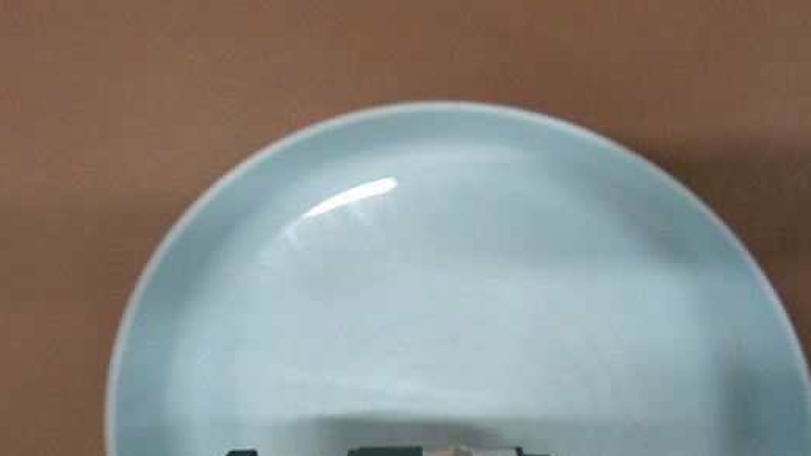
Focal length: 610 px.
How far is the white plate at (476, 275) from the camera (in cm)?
15.5
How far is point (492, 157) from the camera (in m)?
0.154
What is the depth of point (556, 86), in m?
0.160
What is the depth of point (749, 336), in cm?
15.2
